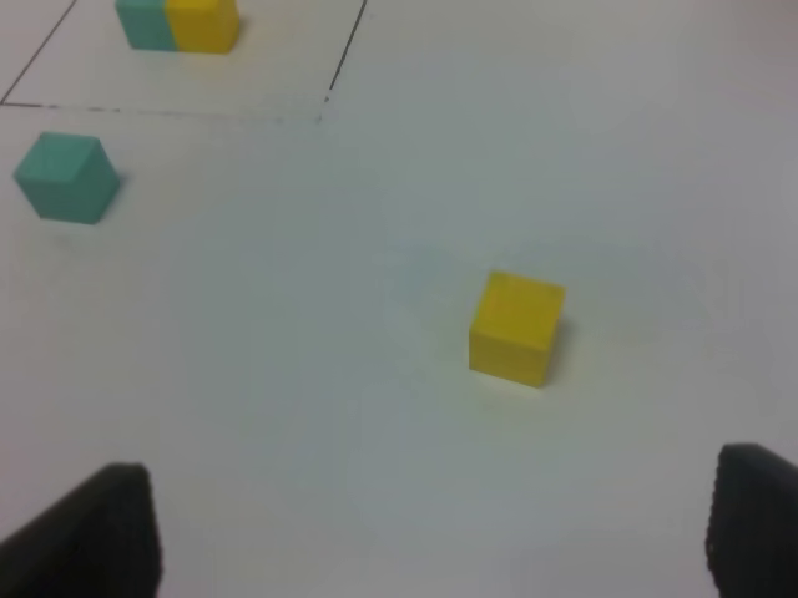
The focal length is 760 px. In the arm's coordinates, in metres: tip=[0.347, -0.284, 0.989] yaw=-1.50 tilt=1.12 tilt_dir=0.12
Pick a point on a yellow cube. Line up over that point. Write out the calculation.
Yellow cube: at (516, 327)
Where the gripper would land: below the image
Gap right in the image ≈ 0.044 m
Gap up in the image ≈ 0.177 m
Image right, in the arm's axes = (cos(yaw), sin(yaw)) = (cos(-1.50), sin(-1.50)) = (0.071, -0.997)
Image up, in the arm's axes = (-sin(yaw), cos(yaw)) = (0.997, 0.071)
Move = gap right · image right + gap up · image up = 0.044 · (0.071, -0.997) + 0.177 · (0.997, 0.071) = (0.180, -0.031) m
New position = tip + move = (0.347, -0.284) + (0.180, -0.031) = (0.527, -0.315) m
Distance to move = √(0.180² + (-0.031)²) = 0.183 m
Already lined up (within 0.02 m)? 0.183 ≥ 0.02, so no
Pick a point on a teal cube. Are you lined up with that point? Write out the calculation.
Teal cube: at (66, 176)
Where the gripper would land: below the image
Gap right in the image ≈ -0.209 m
Gap up in the image ≈ 0.302 m
Image right, in the arm's axes = (cos(yaw), sin(yaw)) = (cos(-1.50), sin(-1.50)) = (0.071, -0.997)
Image up, in the arm's axes = (-sin(yaw), cos(yaw)) = (0.997, 0.071)
Move = gap right · image right + gap up · image up = -0.209 · (0.071, -0.997) + 0.302 · (0.997, 0.071) = (0.286, 0.230) m
New position = tip + move = (0.347, -0.284) + (0.286, 0.230) = (0.633, -0.054) m
Distance to move = √(0.286² + 0.230²) = 0.367 m
Lined up (within 0.02 m)? 0.367 ≥ 0.02, so no
